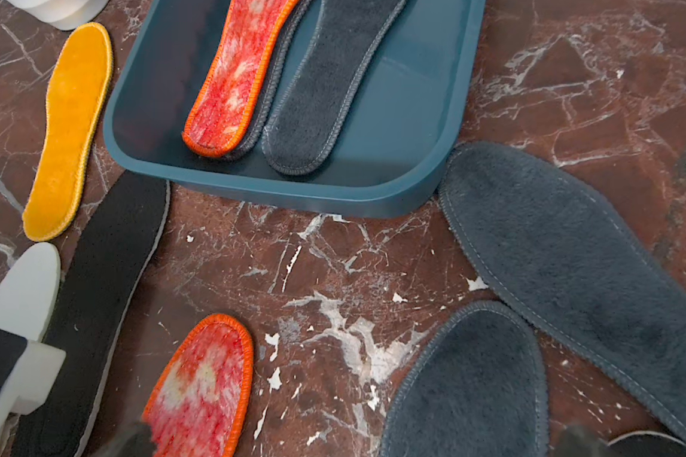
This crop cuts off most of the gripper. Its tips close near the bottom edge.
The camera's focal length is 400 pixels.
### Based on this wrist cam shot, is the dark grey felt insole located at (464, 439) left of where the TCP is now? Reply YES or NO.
NO

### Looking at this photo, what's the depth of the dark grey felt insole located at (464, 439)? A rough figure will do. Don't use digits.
twenty-two centimetres

